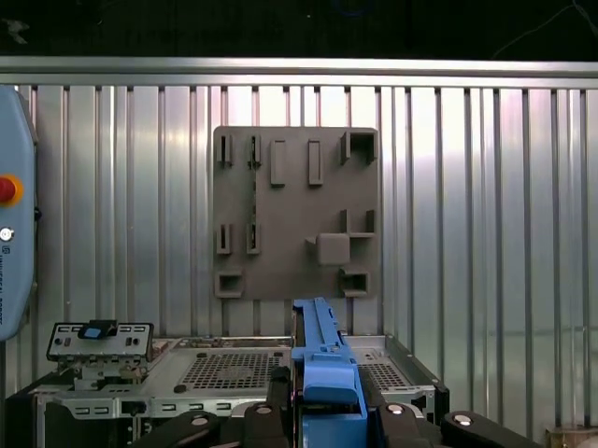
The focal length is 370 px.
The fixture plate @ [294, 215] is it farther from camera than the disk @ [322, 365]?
Yes.

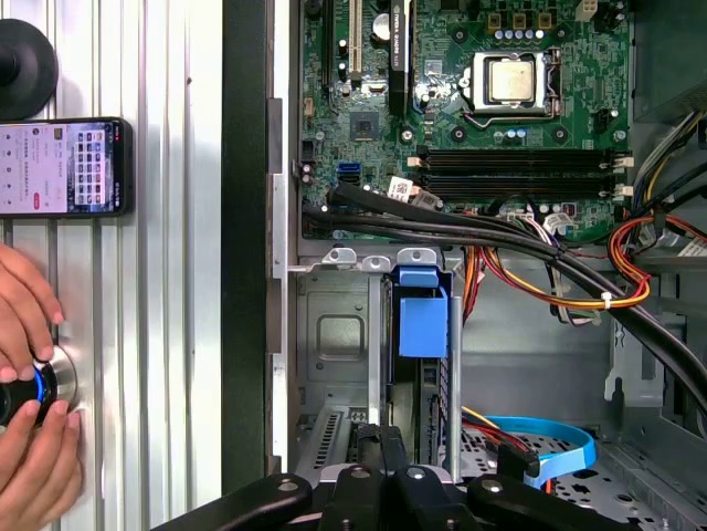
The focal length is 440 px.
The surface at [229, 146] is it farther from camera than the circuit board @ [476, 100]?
No.

